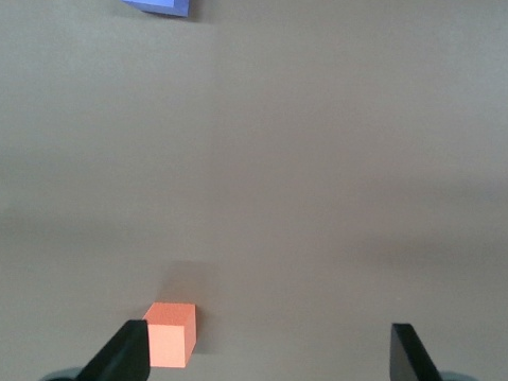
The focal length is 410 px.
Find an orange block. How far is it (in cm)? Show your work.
Position in the image: (172, 322)
Endpoints: (169, 302), (169, 366)
Size in pixels = 366 - 302 = 64 px
True size: about 8.4 cm
Depth = focal length * true size / size in pixels = 410 * 8.4 / 64 = 53.8 cm
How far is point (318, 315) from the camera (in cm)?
59.8
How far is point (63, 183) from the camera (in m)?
0.548
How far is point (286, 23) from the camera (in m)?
0.508
